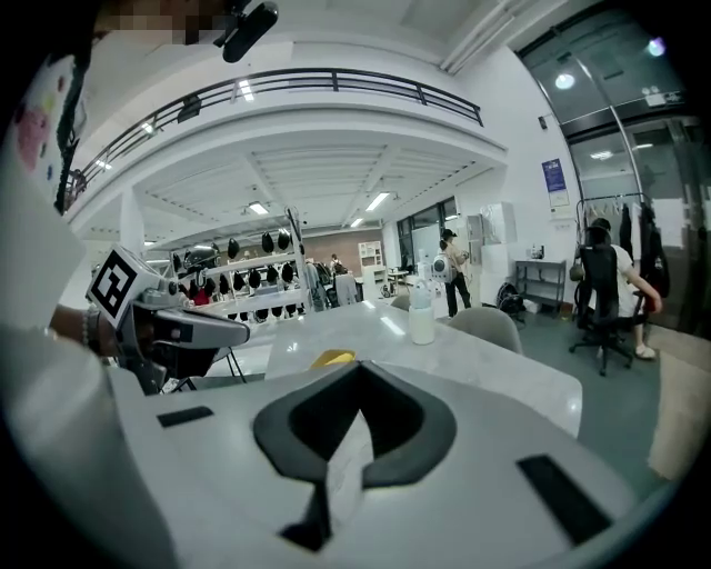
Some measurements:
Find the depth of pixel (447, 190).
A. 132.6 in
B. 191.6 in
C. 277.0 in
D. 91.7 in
A. 132.6 in
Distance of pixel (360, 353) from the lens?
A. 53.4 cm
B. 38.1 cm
A. 53.4 cm
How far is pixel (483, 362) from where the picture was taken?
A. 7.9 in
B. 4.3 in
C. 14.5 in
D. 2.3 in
C. 14.5 in
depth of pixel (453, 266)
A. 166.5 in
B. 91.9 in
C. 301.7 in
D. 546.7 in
B. 91.9 in
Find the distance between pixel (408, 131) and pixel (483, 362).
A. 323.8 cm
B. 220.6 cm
B. 220.6 cm
